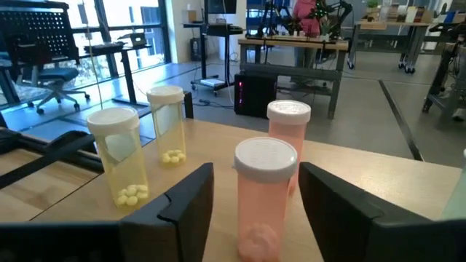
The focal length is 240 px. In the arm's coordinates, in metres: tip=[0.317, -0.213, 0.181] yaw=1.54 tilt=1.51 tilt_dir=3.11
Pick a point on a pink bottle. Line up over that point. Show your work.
Pink bottle: at (265, 196)
Where the gripper would land: (260, 170)
Offset right in the image: about 0.000 m
Offset up in the image: about -0.015 m
Image right, in the arm's axes = (cos(yaw), sin(yaw)) = (cos(1.54), sin(1.54)) = (0.031, 1.000)
Image up, in the arm's axes = (-sin(yaw), cos(yaw)) = (-1.000, 0.031)
Move = offset right * image right + offset up * image up = 0.000 * (0.031, 1.000) + (-0.015) * (-1.000, 0.031) = (0.015, 0.000) m
Target = tip + move = (0.317, -0.213) + (0.015, 0.000) = (0.332, -0.213) m
Distance to move = sqrt(0.015^2 + 0.000^2) = 0.015 m
Already lined up (within 0.02 m)? 0.015 < 0.02, so yes
